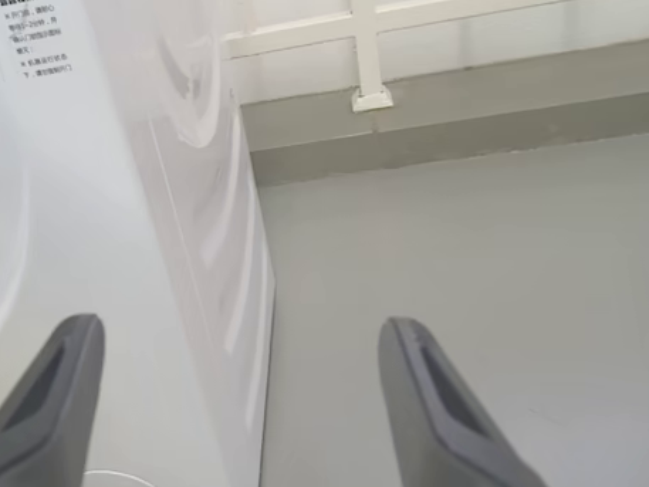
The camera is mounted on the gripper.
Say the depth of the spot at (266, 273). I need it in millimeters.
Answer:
Approx. 913 mm.
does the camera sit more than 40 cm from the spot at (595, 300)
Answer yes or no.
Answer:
Yes.
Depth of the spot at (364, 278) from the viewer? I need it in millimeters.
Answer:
Approx. 1009 mm.
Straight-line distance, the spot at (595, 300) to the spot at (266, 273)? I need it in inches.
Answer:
Approx. 16.0 in.
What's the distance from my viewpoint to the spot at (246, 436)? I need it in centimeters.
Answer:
Approx. 63.9 cm.
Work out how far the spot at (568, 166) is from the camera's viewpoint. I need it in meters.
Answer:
Approx. 1.229 m.
